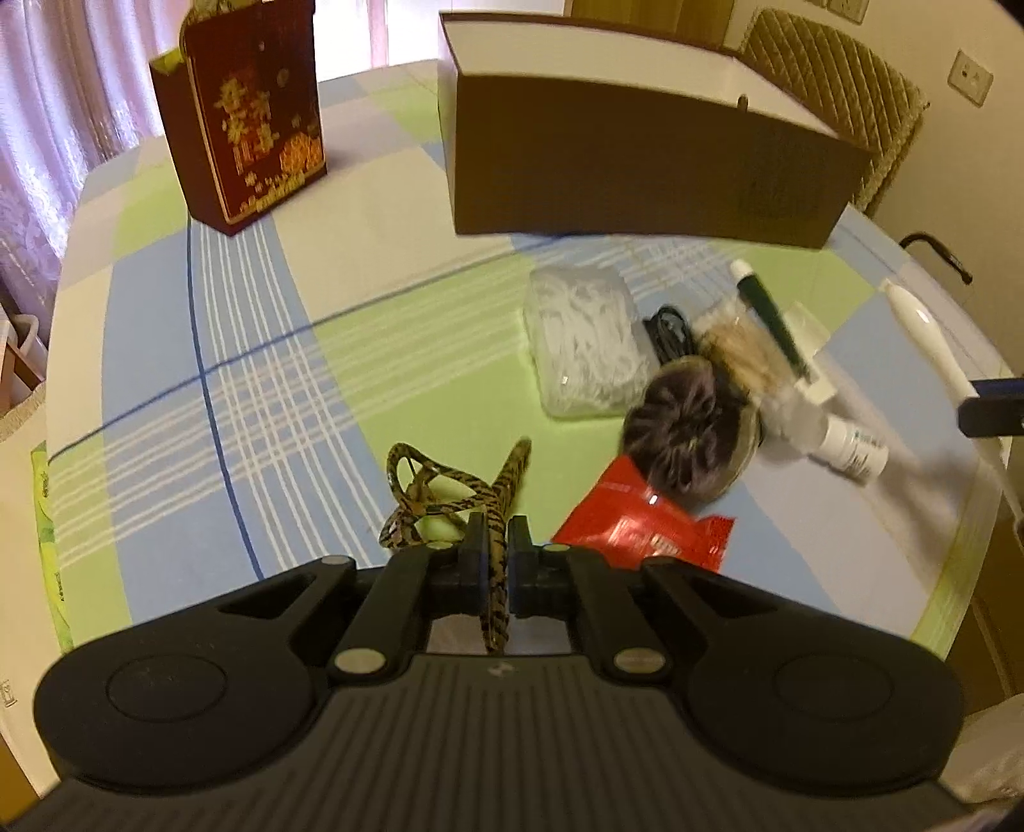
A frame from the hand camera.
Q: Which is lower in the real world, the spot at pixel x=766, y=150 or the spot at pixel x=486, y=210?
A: It's the spot at pixel x=486, y=210.
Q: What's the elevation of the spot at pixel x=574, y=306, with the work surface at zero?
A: Its height is 2.3 centimetres.
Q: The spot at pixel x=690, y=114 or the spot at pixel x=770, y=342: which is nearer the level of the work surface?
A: It's the spot at pixel x=770, y=342.
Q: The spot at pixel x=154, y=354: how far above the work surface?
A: It's 0.0 centimetres up.
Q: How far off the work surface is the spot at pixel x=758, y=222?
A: It's 2.2 centimetres up.
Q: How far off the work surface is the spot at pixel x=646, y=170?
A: Its height is 5.7 centimetres.
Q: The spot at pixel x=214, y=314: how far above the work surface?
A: It's 0.0 centimetres up.
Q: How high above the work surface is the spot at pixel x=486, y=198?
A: Its height is 3.1 centimetres.
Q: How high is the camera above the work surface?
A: The camera is at 19.9 centimetres.
